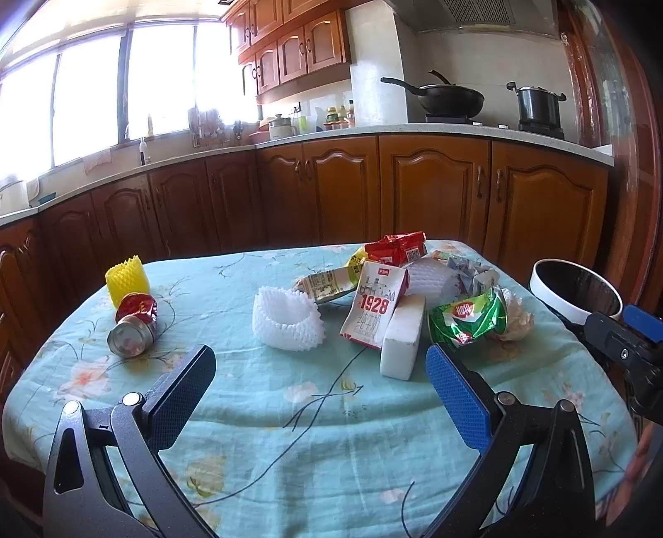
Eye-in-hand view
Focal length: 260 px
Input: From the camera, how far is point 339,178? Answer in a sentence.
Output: The camera is 115 centimeters from point 339,178.
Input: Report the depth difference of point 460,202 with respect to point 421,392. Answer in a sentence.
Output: Point 460,202 is 60 centimeters farther back.
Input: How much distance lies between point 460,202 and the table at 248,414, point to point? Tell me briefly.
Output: 91 centimeters or so.
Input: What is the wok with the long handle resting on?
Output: The wok is on the stove on the kitchen counter.
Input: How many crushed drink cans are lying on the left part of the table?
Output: There is one crushed can there.
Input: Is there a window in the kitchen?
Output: Yes, on the left.
